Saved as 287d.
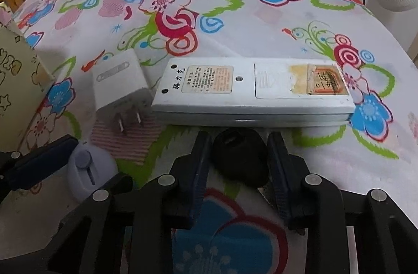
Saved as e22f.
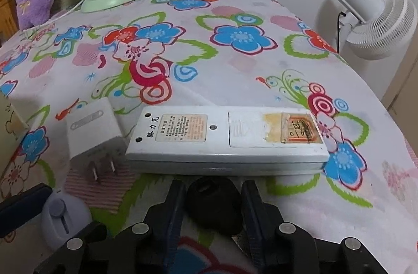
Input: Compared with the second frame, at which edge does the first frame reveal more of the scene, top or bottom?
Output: Bottom
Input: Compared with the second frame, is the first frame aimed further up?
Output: No
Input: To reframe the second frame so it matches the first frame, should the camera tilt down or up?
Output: Down
